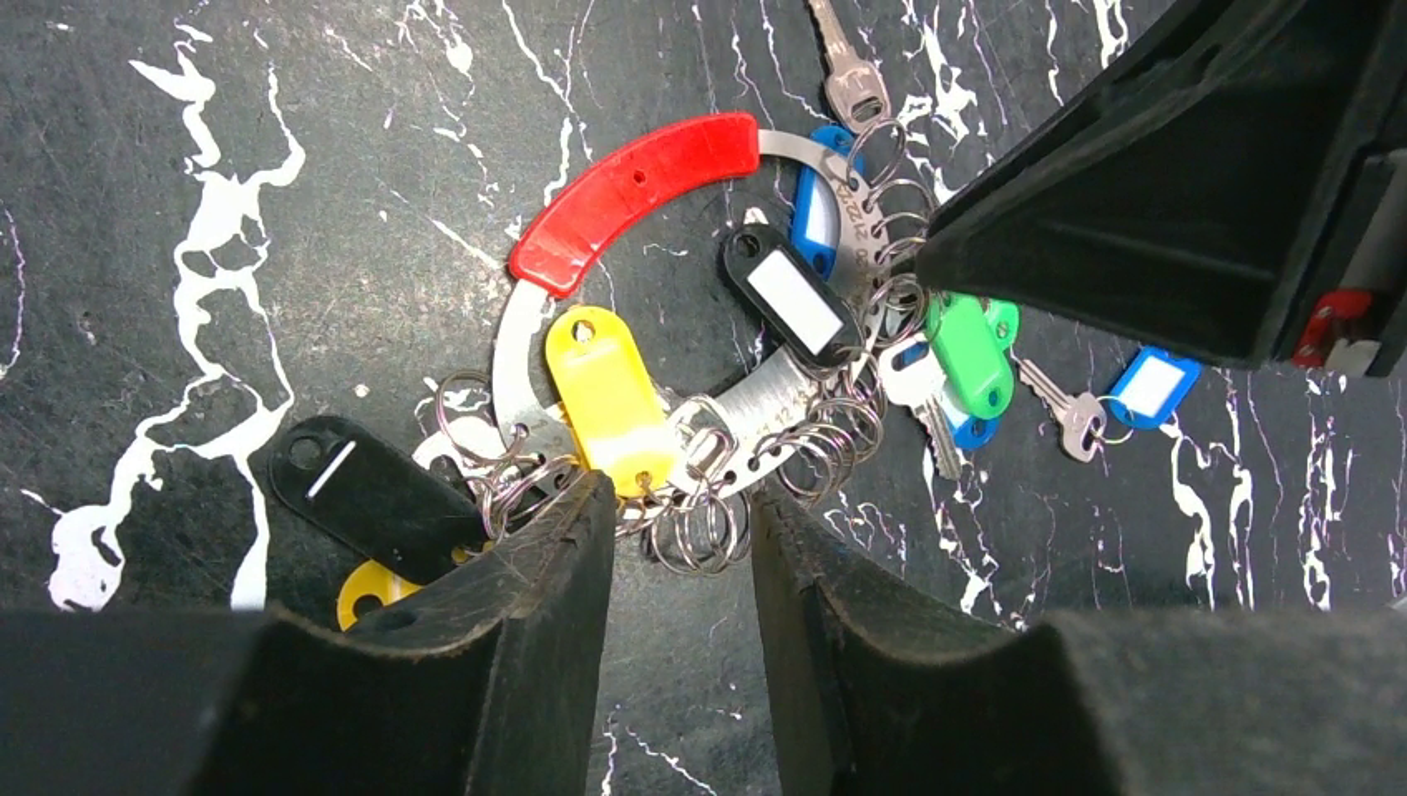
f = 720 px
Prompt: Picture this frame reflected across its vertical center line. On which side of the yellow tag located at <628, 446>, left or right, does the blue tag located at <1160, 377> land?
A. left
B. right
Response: A

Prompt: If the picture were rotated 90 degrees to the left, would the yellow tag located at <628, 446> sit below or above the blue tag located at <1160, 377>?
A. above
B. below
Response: B

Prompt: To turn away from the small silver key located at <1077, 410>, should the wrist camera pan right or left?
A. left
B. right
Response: A

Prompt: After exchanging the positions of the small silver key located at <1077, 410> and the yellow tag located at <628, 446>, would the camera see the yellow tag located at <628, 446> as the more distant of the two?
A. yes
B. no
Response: A

